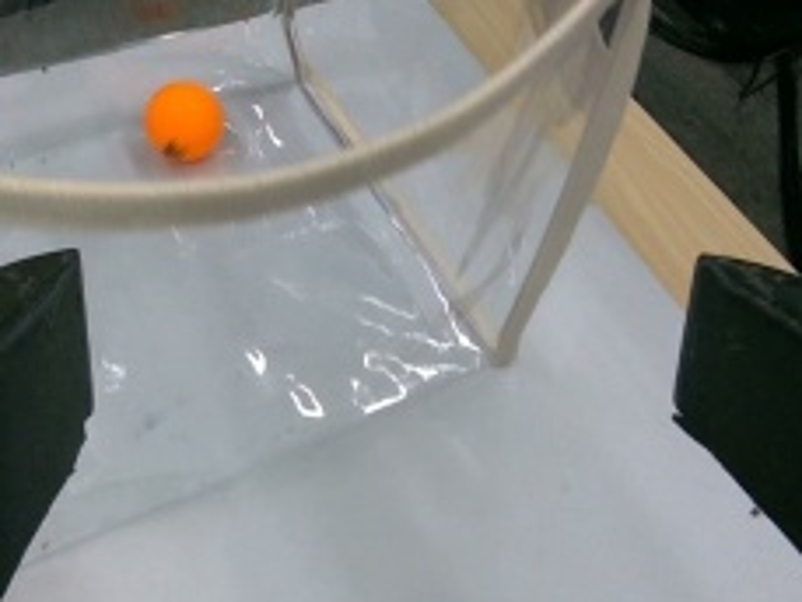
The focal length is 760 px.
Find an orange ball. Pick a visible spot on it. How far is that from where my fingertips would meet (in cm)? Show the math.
Where the fingertips would meet: pixel (381, 292), depth ≈ 11.2 cm
Orange ball: pixel (183, 110), depth ≈ 39.7 cm
Ahead = object depth − fingertip depth = 39.7 − 11.2 = 28.5 cm
Right of the fingertips ≈ -8.0 cm
Down from the fingertips ≈ -7.8 cm
Distance = √(ahead² + right² + down²) = √(28.5² + (-8.0)² + (-7.8)²) = 30.6 cm
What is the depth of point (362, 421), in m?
0.333
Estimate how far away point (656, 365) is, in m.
0.363
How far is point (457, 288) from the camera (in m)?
0.372
